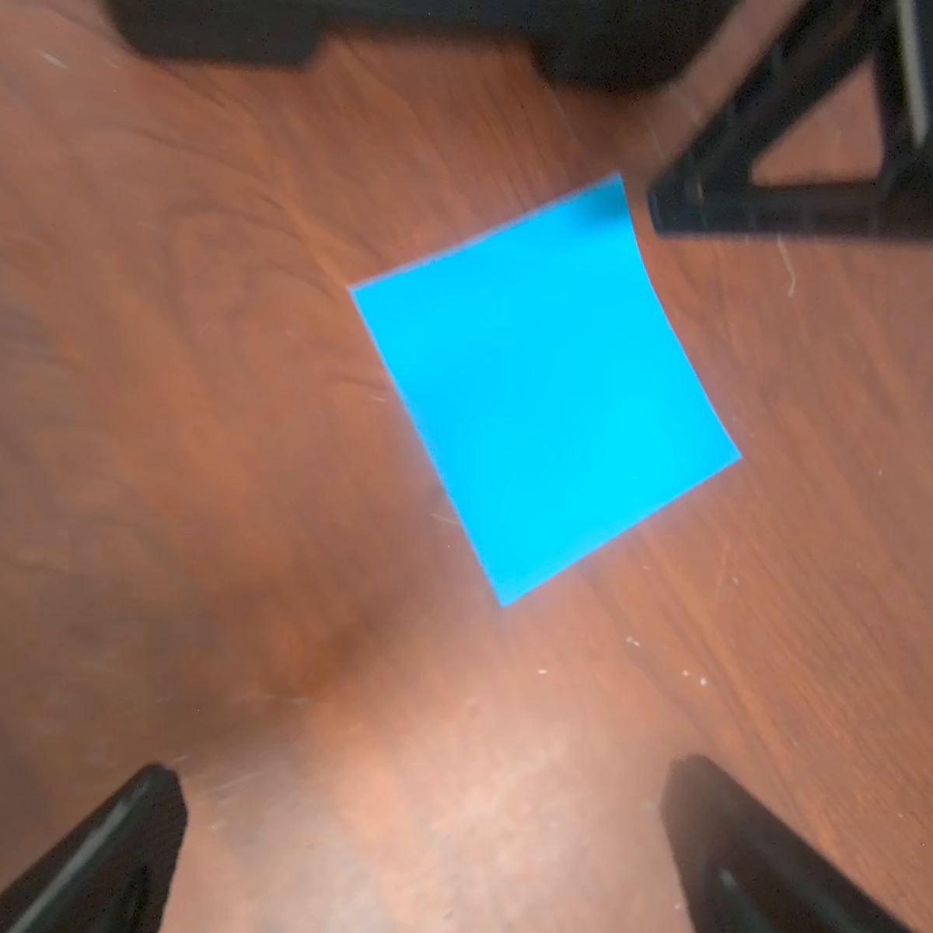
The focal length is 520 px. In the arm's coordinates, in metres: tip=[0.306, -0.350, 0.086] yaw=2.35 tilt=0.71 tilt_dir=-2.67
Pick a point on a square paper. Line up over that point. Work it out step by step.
Square paper: pixel (568, 425)
Spot straight below the gripper: (372, 703)
Offset right in the image ≈ 0.071 m
Offset up in the image ≈ 0.089 m
Image right, in the arm's axes = (cos(yaw), sin(yaw)) = (cos(2.35), sin(2.35)) = (-0.703, 0.711)
Image up, in the arm's axes = (-sin(yaw), cos(yaw)) = (-0.711, -0.703)
Move = offset right × image right + offset up × image up = 0.071 × (-0.703, 0.711) + 0.089 × (-0.711, -0.703) = (-0.113, -0.012) m
Target = tip + move = (0.306, -0.350) + (-0.113, -0.012) = (0.193, -0.362) m
Length of the move = √((-0.113)² + (-0.012)²) = 0.114 m
Lined up before moving (within 0.02 m)? 0.114 ≥ 0.02, so no
